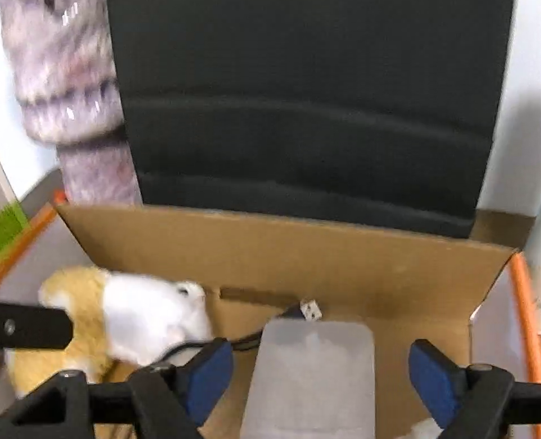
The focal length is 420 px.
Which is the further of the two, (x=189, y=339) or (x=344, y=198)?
(x=344, y=198)

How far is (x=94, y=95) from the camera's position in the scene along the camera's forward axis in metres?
0.297

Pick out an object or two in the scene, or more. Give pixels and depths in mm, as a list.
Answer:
- tissue pack (316, 382): 192 mm
- plush (136, 309): 233 mm

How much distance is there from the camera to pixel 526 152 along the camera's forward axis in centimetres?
31.1

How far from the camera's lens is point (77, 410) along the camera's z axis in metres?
0.071

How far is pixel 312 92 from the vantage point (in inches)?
9.28

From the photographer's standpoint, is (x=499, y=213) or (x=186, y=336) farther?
(x=499, y=213)

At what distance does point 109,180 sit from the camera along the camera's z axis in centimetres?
35.6

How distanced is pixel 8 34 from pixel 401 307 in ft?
1.173

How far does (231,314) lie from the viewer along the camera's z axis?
0.914ft

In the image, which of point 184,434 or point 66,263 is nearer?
point 184,434

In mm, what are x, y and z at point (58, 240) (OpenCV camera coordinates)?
(-163, 13, 289)

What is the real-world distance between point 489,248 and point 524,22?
0.185 meters

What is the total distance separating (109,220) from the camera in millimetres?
281

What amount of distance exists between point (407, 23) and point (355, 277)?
15.2 cm

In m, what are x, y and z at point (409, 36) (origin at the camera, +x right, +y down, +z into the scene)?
(0.068, -0.095, 0.191)

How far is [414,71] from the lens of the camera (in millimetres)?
202

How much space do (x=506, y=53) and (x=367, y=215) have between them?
137 millimetres
